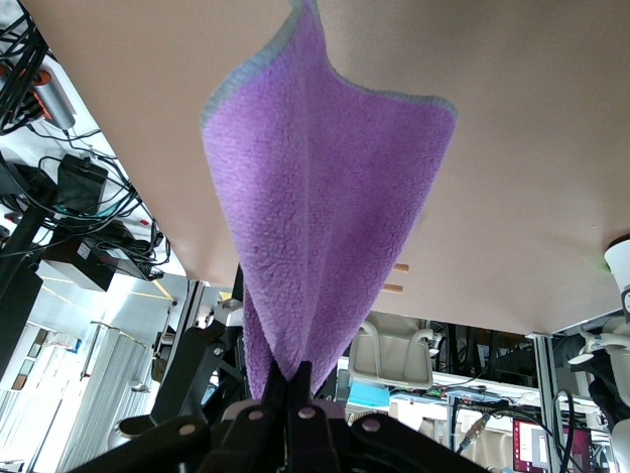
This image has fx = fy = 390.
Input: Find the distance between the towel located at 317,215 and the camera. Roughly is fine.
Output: 19 cm
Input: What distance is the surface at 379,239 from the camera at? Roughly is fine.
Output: 20 cm
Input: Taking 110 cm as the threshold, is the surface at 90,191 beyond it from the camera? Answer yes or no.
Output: no
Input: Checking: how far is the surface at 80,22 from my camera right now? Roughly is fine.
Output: 48 cm
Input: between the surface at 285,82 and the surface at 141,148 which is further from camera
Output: the surface at 141,148
